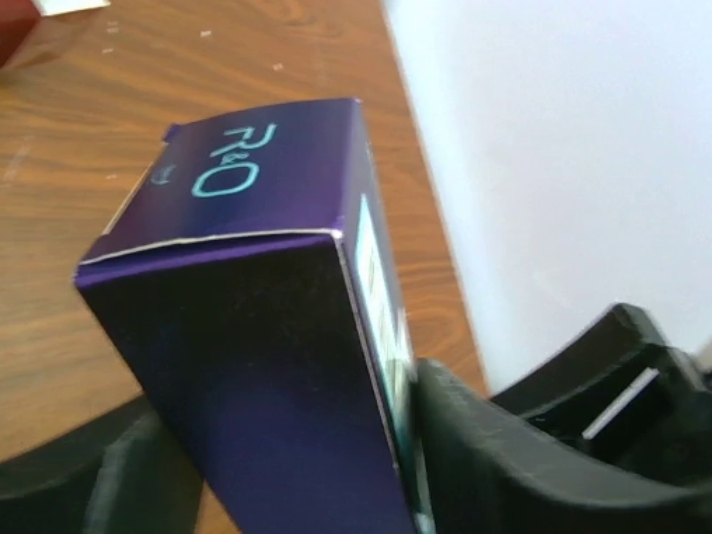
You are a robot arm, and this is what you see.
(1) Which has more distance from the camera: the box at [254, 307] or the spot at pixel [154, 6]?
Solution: spot at pixel [154, 6]
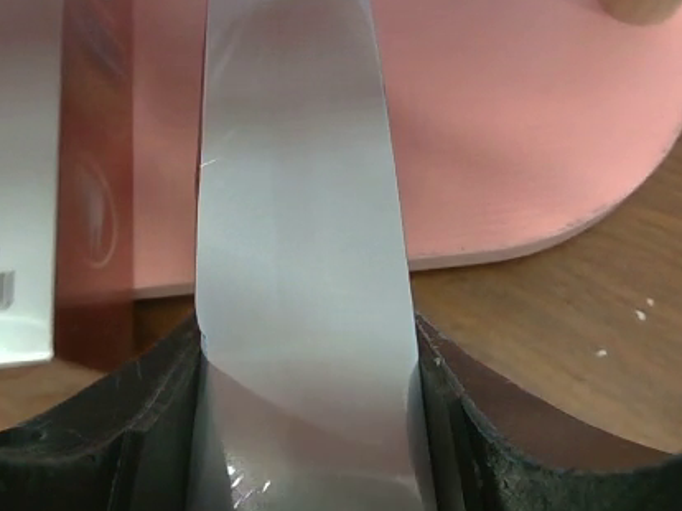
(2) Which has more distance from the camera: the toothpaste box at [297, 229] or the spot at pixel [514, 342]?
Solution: spot at pixel [514, 342]
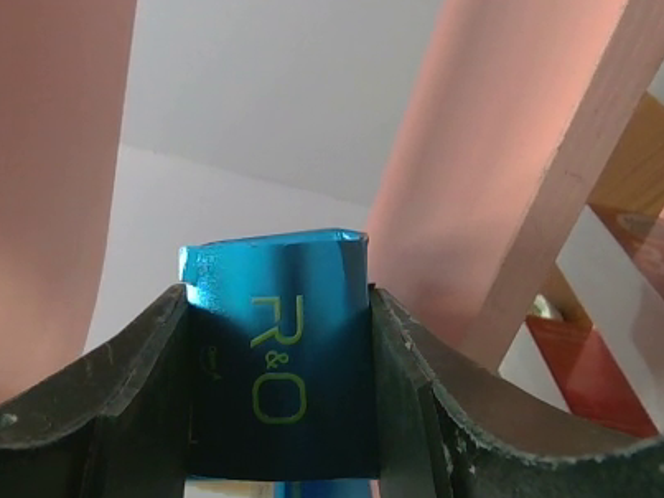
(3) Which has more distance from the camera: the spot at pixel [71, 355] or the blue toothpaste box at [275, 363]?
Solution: spot at pixel [71, 355]
